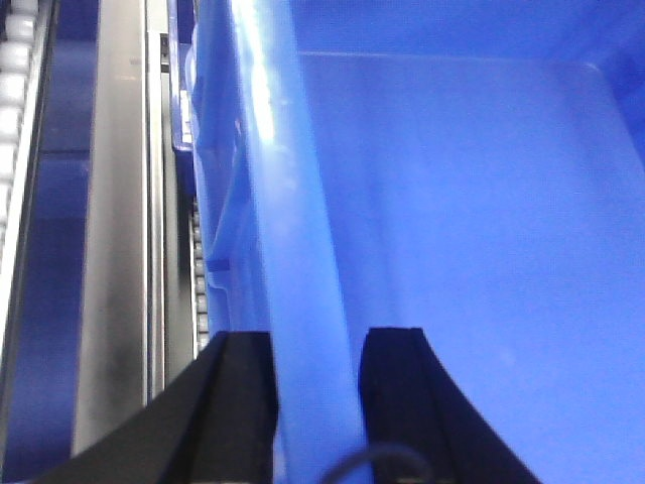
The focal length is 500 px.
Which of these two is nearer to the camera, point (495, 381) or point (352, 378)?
point (352, 378)

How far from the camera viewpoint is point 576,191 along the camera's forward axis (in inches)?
13.12

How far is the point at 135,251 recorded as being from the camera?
30.9cm

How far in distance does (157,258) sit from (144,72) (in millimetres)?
157

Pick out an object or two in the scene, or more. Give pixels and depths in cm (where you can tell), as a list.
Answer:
- roller track [199, 273]
- blue bin [474, 202]: 30.1 cm

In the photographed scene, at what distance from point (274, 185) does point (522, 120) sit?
275 mm

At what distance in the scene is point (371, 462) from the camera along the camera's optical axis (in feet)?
0.28

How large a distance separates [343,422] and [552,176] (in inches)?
11.55

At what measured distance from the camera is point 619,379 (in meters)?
0.30

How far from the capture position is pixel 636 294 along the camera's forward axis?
1.063ft

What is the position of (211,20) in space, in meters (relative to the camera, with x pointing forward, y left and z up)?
(0.176, 0.035, 0.070)

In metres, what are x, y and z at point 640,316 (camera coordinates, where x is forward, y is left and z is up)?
(0.318, -0.210, -0.061)

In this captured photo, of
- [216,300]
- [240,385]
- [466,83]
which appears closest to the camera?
[240,385]

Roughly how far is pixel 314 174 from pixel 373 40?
24.3cm

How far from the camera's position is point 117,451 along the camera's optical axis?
0.224 ft

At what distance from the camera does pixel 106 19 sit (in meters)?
0.40

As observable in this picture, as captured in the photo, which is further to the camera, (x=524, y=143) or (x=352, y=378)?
(x=524, y=143)

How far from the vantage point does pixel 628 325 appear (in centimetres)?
31.5
